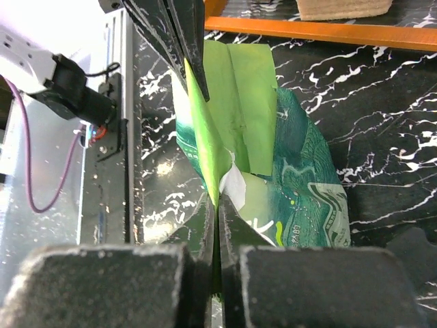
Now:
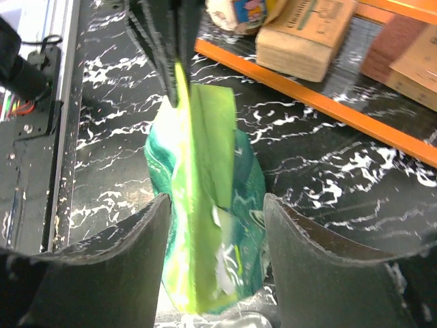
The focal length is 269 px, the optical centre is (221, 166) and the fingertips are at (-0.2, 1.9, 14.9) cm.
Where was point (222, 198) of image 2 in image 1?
[257, 163]
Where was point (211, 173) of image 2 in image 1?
[243, 135]
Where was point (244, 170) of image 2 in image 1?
[295, 135]
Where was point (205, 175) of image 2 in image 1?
[234, 138]
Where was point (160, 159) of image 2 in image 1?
[192, 142]
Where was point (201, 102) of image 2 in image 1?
[231, 62]
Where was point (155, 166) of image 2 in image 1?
[191, 153]
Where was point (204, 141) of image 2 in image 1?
[234, 102]
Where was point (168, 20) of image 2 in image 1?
out of view
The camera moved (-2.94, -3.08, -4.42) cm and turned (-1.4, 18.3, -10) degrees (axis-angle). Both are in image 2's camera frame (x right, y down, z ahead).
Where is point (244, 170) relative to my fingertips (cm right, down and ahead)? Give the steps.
Match in image 1: (295, 135)
Lens distortion: small
Corrected for the turn = (295, 135) rotated by (1.4, -18.3, 10) degrees = (212, 135)
Disparity in y = 135 - 170 = -35 px
Pixels from centre = 135 - 166 = -31 px
Depth = (focal length * move down - pixels from centre * move ahead) / disparity = (269 * (-3.08) - (-31) * (-4.42)) / (-35) = (-828.52 - 137.02) / (-35) = -965.54 / (-35) = 27.6 cm
Right of the camera = (x - centre x) * depth / focal length = (244 - 221) * 27.6 / 269 = 2.4 cm
Down from the camera = (y - centre y) * depth / focal length = (170 - 166) * 27.6 / 269 = 0.4 cm
Offset = (right, down, depth) - fingertips = (2.4, 0.4, 27.6) - (-0.2, 1.9, 14.9) = (2.6, -1.5, 12.7) cm
Between the fingers? no
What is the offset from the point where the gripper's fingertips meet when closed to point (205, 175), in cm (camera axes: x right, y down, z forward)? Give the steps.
Match in image 1: (234, 138)
Lens distortion: small
Corrected for the turn = (234, 138) rotated by (1.4, -18.3, 10) degrees = (152, 125)
Disparity in x = 152 - 205 = -53 px
Pixels from centre = 152 - 221 = -69 px
Depth = (focal length * move right - pixels from centre * move ahead) / disparity = (269 * (-2.94) - (-69) * (-4.42)) / (-53) = (-790.86 - 304.98) / (-53) = -1095.84 / (-53) = 20.7 cm
Right of the camera = (x - centre x) * depth / focal length = (205 - 221) * 20.7 / 269 = -1.2 cm
Down from the camera = (y - centre y) * depth / focal length = (175 - 166) * 20.7 / 269 = 0.7 cm
Offset = (right, down, depth) - fingertips = (-1.2, 0.7, 20.7) - (-0.2, 1.9, 14.9) = (-1.0, -1.2, 5.8) cm
Between the fingers? no
